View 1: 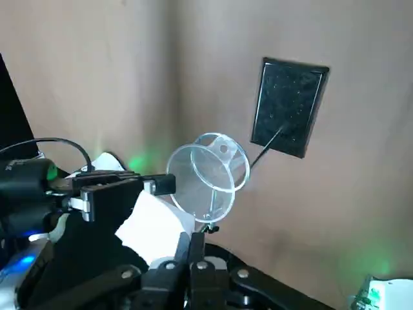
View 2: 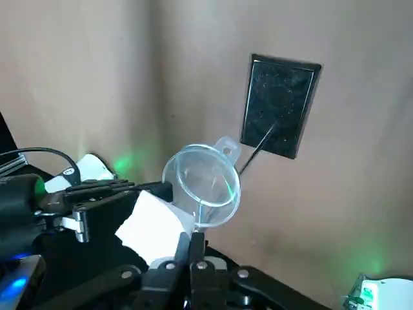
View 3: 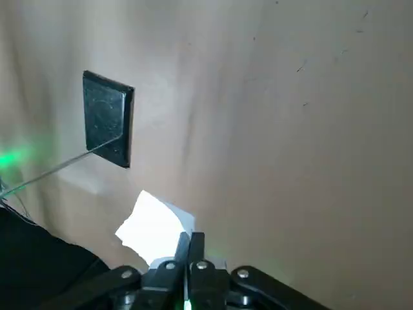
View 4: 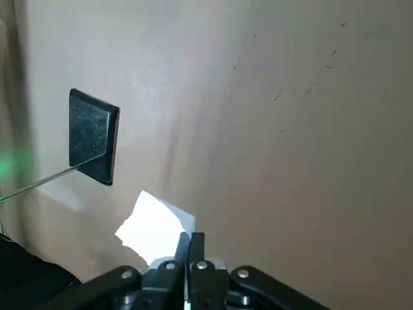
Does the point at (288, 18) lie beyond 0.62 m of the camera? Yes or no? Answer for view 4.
No

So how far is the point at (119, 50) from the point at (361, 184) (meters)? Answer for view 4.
0.502 m

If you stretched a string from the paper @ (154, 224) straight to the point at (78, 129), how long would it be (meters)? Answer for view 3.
0.580 m

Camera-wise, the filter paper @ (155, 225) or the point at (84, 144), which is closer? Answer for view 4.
The filter paper @ (155, 225)

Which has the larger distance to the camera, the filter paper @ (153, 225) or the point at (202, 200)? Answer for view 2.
The point at (202, 200)

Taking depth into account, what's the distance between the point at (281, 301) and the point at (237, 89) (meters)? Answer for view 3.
0.390 m

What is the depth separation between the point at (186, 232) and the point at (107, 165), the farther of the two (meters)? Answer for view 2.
0.815 m

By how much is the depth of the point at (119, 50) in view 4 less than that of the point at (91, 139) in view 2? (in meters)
0.447 m

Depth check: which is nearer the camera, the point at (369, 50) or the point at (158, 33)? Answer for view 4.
The point at (369, 50)

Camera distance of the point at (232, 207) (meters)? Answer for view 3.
0.548 m

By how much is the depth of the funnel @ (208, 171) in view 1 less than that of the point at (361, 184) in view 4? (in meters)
0.061 m

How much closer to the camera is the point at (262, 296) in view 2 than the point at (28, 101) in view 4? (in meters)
0.560 m

